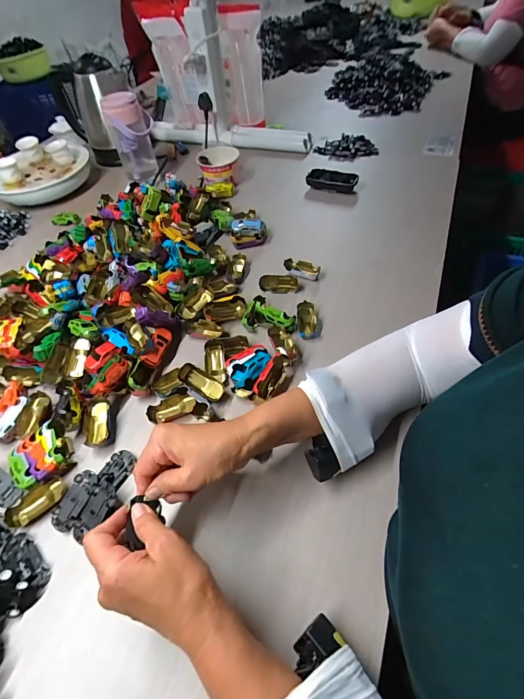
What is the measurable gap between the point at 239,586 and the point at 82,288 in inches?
19.82

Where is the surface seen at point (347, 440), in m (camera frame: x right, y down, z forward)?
(0.089, 0.095, 0.370)

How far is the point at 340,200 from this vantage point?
2.397ft

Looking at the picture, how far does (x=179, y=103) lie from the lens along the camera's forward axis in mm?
958

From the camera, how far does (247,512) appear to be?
0.399 meters

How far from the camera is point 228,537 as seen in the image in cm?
38.7

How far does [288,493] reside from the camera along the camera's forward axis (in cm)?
40.2

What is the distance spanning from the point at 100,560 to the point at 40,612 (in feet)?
0.488

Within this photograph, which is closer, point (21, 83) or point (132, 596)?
point (132, 596)

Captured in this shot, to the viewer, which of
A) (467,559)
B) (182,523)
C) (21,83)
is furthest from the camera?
(21,83)

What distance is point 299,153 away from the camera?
2.783 feet

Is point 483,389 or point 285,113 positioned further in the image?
point 285,113

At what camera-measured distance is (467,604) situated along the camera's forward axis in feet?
0.663

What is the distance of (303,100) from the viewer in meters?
0.964

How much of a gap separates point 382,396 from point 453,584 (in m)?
0.196

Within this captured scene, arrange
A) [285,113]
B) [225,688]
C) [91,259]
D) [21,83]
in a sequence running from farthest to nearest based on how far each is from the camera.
1. [21,83]
2. [285,113]
3. [91,259]
4. [225,688]

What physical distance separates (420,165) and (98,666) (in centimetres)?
93.0

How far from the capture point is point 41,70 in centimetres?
166.6

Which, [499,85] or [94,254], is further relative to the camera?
[499,85]

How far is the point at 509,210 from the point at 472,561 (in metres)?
1.310

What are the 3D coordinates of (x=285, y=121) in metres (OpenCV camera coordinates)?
(0.062, -0.609, 0.952)

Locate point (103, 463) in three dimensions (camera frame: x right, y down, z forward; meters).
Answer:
(-0.194, 0.139, 0.436)

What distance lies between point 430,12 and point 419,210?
2.612 feet
